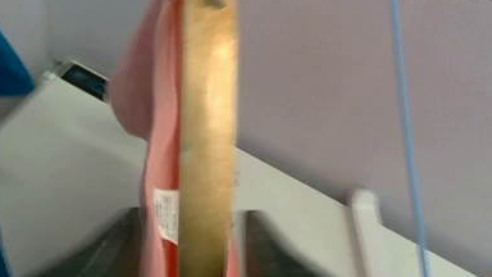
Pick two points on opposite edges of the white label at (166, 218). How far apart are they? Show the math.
Actual size ≈ 1.2 cm
Opposite edges: (166, 190), (166, 239)
Size in pixels = 239 - 190 = 49 px
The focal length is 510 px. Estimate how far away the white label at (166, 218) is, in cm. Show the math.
Distance from the camera = focal length * actual size / size in pixels = 510 * 1.2 / 49 = 12.5 cm
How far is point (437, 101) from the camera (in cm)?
49.9
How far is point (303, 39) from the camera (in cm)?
52.0
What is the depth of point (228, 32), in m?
0.12
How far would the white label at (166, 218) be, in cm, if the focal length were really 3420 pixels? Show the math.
Distance from the camera = focal length * actual size / size in pixels = 3420 * 1.2 / 49 = 83.8 cm
